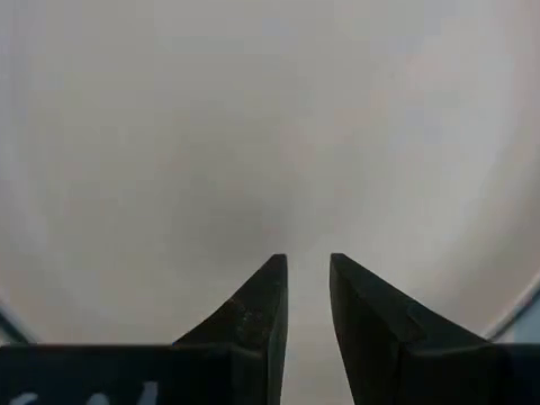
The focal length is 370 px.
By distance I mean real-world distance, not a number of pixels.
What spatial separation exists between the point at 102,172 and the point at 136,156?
14mm

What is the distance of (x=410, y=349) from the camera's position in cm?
5.8

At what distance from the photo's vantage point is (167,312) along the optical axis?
151 millimetres

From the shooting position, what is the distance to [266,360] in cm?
6.6

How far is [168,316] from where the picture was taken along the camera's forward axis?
0.15m

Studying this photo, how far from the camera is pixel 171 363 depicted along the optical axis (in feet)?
0.12

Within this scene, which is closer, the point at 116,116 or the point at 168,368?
the point at 168,368

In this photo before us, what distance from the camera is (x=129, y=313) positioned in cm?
14.9

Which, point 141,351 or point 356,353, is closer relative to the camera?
point 141,351

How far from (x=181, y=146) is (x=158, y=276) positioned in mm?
54

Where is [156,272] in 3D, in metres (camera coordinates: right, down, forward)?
(-0.046, 0.029, 0.150)

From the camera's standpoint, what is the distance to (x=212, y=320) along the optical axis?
0.221ft

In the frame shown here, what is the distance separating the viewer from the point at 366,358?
3.08 inches

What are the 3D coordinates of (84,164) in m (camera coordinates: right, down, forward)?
(-0.070, -0.014, 0.138)

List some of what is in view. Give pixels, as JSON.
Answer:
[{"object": "cream plate", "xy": [258, 134]}]

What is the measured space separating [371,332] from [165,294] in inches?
3.95

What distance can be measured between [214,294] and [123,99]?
0.276ft

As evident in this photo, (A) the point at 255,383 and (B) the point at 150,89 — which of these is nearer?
(A) the point at 255,383
